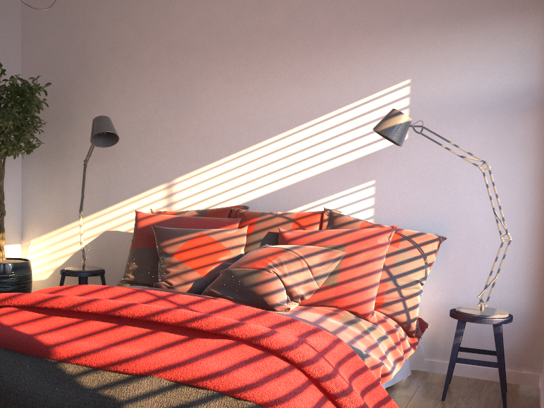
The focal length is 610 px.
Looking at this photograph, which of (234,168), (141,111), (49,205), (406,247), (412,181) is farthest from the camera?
(49,205)

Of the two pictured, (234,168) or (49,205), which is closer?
(234,168)

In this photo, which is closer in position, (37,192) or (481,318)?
(481,318)

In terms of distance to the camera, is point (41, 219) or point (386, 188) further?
point (41, 219)

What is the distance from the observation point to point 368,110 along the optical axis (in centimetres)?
411

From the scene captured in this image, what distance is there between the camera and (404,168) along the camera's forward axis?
4014 millimetres

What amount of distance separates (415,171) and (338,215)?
1.86 ft

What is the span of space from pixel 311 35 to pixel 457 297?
1.98m

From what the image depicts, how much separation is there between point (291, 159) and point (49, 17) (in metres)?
2.47

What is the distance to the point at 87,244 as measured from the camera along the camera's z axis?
197 inches

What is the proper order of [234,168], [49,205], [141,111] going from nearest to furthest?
[234,168] < [141,111] < [49,205]

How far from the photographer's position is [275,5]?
436 cm

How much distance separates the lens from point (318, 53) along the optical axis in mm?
4242

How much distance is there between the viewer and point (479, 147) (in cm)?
384

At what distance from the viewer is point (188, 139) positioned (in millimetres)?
4632

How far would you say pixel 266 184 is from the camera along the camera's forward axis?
438 cm

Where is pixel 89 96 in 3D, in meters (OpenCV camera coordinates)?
(-1.47, -0.87, 4.99)

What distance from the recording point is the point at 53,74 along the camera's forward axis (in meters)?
5.13

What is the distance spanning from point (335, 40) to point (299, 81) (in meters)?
0.35

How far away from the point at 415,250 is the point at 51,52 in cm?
341

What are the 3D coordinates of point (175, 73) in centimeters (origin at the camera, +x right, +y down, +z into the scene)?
(-72, -98, 467)

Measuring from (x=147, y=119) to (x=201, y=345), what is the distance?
9.44 feet

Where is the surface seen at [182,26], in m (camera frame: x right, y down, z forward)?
(-0.67, -1.31, 4.65)
